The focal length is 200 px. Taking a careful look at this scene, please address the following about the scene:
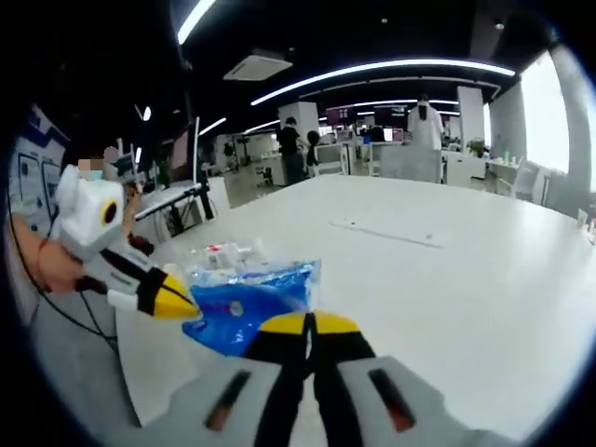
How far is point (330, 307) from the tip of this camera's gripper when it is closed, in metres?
0.151

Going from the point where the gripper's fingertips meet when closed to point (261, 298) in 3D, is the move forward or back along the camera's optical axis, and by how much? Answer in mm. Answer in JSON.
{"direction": "forward", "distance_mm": 20}

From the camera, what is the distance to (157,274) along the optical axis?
0.511 feet

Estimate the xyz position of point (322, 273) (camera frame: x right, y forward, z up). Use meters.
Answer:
(0.029, 0.339, -0.083)

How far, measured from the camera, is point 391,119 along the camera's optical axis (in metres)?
2.661

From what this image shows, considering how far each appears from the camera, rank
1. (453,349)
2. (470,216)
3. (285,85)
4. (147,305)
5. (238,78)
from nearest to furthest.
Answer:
(147,305) < (453,349) < (470,216) < (238,78) < (285,85)

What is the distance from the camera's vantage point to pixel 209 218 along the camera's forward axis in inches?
31.63

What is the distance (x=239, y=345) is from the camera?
0.134m

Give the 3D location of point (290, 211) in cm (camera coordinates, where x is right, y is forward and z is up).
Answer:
(-5.4, 65.0, 4.8)

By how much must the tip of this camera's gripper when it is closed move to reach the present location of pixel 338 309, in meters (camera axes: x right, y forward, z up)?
(0.034, 0.129, -0.063)

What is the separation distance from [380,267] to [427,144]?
232.5 cm

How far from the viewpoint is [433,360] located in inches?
5.80

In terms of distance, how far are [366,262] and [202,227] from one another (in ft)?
1.874

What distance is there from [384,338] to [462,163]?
9.797ft

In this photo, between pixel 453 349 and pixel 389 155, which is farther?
pixel 389 155

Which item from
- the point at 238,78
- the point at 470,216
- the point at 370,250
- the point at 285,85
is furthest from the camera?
the point at 285,85

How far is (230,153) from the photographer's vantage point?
17.113 feet

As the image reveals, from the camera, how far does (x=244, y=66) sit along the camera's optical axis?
2208mm

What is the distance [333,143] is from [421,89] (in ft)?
13.272

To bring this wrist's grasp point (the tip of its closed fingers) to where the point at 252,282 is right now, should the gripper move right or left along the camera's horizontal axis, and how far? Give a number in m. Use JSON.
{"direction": "left", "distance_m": 0.057}

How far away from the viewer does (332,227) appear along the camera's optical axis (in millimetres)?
500

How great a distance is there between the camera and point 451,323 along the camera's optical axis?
18.4 cm

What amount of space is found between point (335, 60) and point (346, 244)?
13.203 ft

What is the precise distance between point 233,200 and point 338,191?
11.733 feet

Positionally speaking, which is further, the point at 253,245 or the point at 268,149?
the point at 268,149

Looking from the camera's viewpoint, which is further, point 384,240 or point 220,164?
point 220,164

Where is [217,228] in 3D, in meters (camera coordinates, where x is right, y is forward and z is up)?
(-0.294, 0.601, -0.008)
